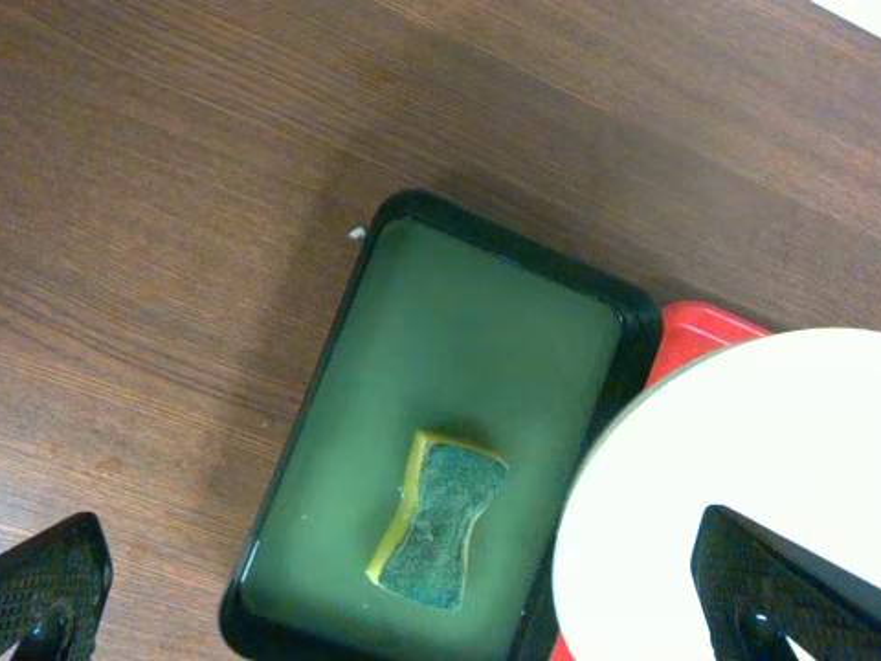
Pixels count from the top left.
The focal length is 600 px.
The Euclidean distance from the gripper fingertips to the sponge at pixel 454,474 is 10.1 inches.
